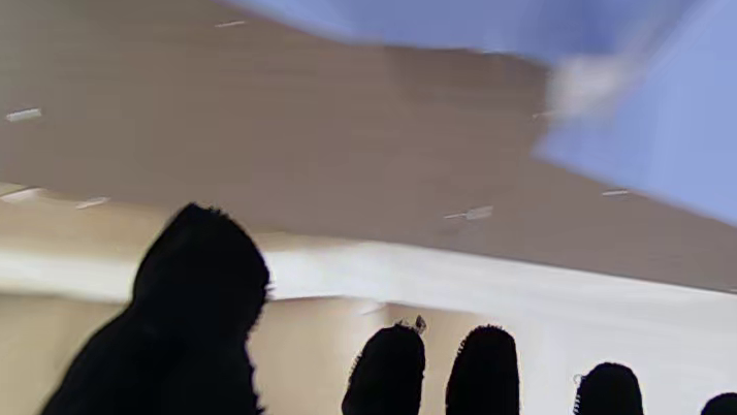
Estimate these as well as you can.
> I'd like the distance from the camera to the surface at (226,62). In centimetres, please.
approximately 36.9 centimeters
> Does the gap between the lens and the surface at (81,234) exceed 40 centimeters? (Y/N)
Y
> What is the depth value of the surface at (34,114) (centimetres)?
approximately 55.3 centimeters
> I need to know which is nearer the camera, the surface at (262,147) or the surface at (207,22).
the surface at (207,22)
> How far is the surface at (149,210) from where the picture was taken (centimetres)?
approximately 72.4 centimeters
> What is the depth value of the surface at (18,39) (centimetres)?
approximately 43.4 centimeters
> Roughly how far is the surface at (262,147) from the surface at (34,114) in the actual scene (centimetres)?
approximately 22.6 centimeters
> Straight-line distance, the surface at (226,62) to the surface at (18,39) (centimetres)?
approximately 16.4 centimeters
